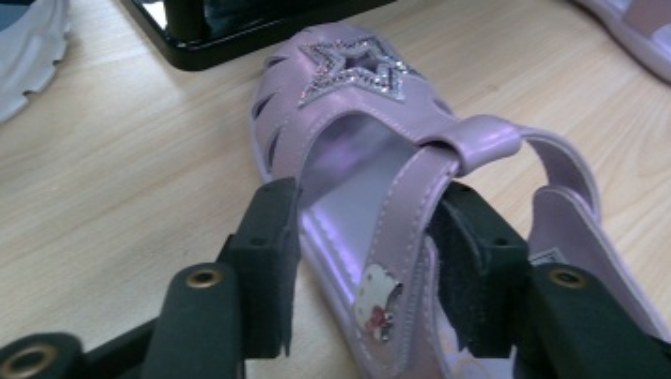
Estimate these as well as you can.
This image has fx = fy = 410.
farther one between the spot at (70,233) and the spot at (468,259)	The spot at (70,233).
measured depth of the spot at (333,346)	13.4 cm.
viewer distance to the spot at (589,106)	22.6 cm.
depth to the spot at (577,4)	28.4 cm.
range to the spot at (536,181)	19.0 cm.
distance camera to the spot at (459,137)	8.9 cm.
